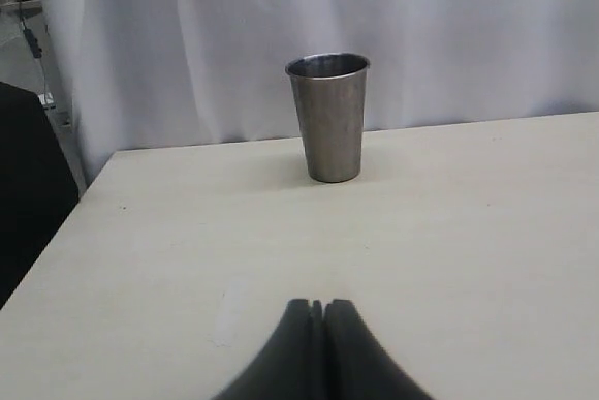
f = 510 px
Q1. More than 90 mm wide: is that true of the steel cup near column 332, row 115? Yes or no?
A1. no

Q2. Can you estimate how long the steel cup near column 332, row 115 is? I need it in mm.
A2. 143 mm

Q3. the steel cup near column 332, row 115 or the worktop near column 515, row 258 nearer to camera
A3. the worktop

